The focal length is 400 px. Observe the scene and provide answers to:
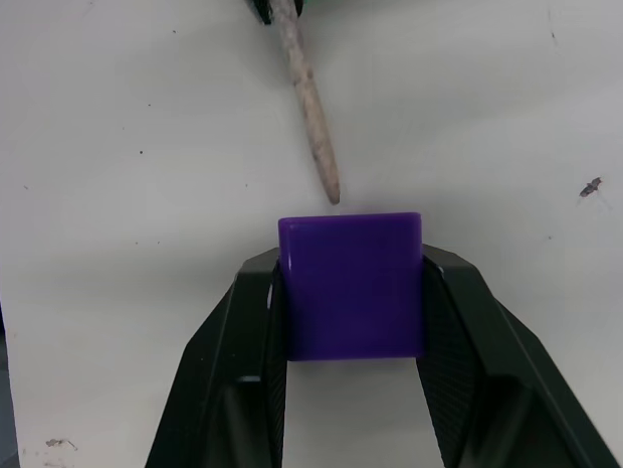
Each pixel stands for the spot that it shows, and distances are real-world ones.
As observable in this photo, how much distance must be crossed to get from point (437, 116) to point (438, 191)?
0.022 metres

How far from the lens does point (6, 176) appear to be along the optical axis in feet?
0.348

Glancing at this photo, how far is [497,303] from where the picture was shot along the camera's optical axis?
68 millimetres

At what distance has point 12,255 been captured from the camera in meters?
0.104

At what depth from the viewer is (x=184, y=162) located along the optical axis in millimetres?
108

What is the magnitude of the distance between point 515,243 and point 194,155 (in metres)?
0.091

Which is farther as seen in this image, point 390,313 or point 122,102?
point 122,102

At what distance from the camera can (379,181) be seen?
0.349 feet

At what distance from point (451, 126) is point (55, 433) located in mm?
132

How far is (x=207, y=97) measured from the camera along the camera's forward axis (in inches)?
4.33

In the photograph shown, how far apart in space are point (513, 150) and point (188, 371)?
0.331 ft

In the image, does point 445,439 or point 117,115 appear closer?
point 445,439

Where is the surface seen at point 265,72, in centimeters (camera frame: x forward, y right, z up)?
(11.0, -1.3, 4.5)

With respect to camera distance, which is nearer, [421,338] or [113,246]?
[421,338]

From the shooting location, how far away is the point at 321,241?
0.080 meters

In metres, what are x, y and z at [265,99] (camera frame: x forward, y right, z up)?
(0.109, -0.013, 0.038)

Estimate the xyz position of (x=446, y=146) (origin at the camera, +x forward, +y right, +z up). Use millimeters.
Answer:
(109, 38, 24)

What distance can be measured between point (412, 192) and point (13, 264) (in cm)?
10.8

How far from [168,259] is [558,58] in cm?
12.5

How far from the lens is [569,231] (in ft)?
0.353

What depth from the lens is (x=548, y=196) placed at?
0.109 meters
